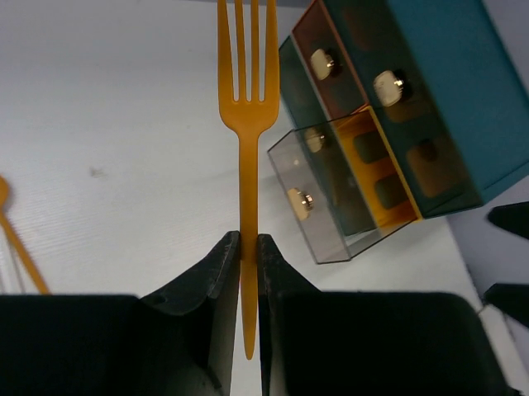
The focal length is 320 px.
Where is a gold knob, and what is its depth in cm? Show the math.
Location: (302, 202)
Endpoints: (294, 188), (309, 216)
Size in pixels = sqrt((309 - 294)**2 + (216 - 188)**2) = 32 px
True size ~ 3.7 cm
Distance from the camera = focal length * true size / size in pixels = 320 * 3.7 / 32 = 37.0 cm
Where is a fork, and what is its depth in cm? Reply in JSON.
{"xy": [249, 117], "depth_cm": 12.5}
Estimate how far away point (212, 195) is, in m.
0.453
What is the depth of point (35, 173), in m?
0.361
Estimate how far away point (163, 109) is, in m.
0.451
